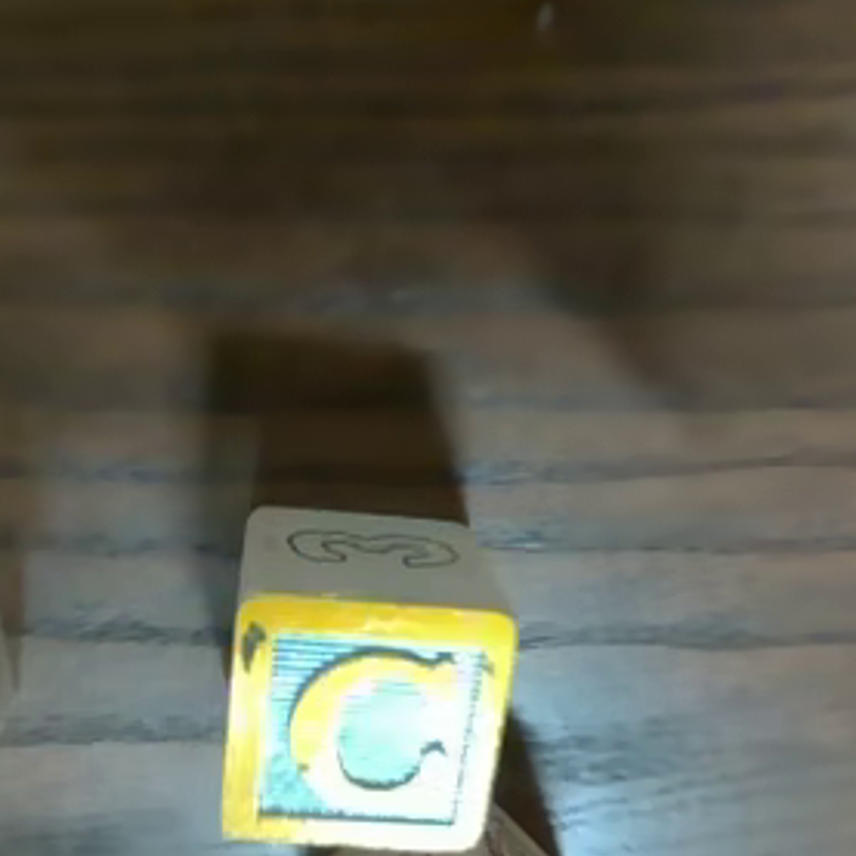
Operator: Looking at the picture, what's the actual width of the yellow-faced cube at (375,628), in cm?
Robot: 2.9 centimetres.
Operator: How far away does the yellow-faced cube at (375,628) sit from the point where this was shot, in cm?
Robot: 10.5 centimetres.
